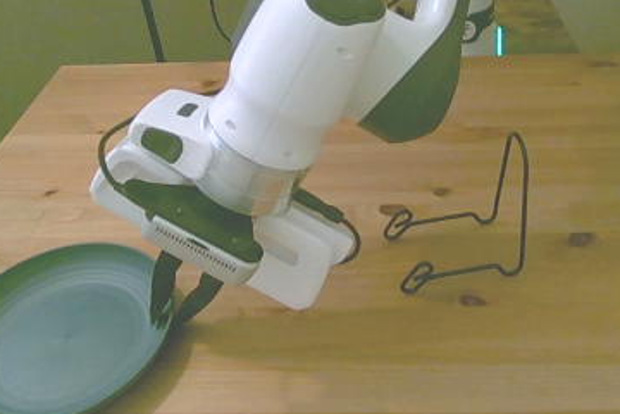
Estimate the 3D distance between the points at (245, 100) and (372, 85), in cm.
11.1
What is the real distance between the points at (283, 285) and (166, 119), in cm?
15.8
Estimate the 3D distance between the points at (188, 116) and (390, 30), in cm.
16.6
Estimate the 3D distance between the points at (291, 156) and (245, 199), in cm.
4.7
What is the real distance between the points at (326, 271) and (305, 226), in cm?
3.9
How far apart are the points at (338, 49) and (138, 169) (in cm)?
19.9
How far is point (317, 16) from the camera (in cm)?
41.9
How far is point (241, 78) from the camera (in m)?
0.448
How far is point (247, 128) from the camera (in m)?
0.456
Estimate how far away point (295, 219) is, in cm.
51.1
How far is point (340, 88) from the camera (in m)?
0.443
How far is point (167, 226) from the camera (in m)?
0.528
